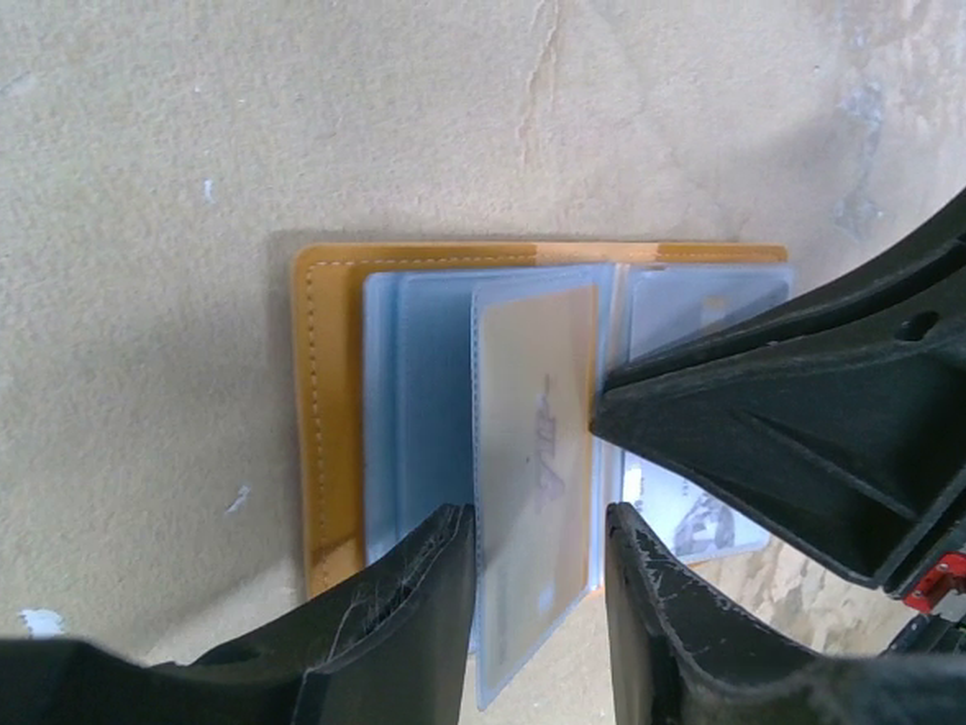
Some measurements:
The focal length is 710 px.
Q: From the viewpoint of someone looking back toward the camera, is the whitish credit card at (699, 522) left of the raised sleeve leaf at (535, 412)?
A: yes
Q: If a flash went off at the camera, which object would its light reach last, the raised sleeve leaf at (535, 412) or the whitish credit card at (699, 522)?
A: the whitish credit card
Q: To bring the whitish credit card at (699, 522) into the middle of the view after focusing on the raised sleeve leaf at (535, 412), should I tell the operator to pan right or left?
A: right
